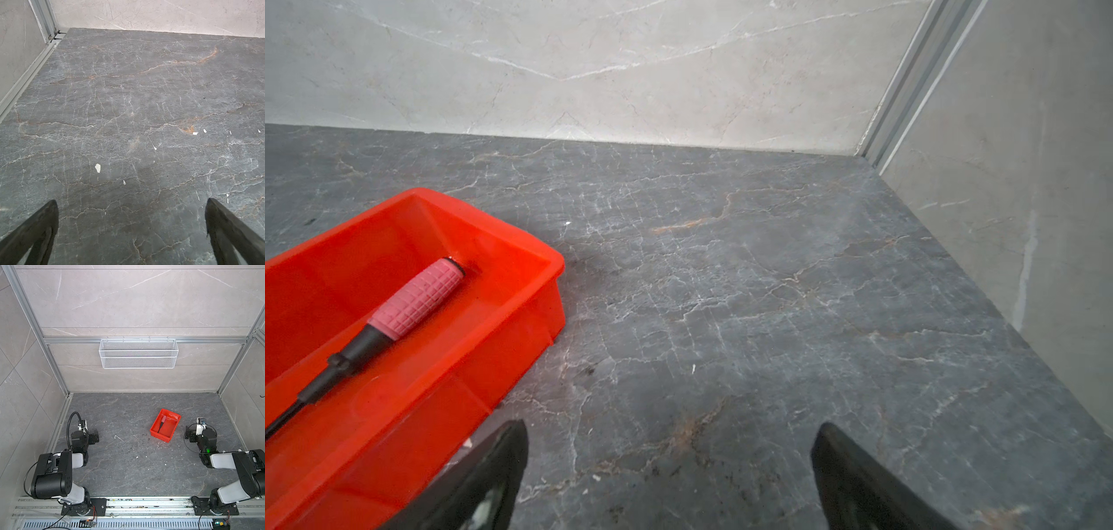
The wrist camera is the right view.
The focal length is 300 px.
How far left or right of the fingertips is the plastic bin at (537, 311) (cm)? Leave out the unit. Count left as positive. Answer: 7.7
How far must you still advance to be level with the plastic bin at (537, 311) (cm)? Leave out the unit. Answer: 8.0
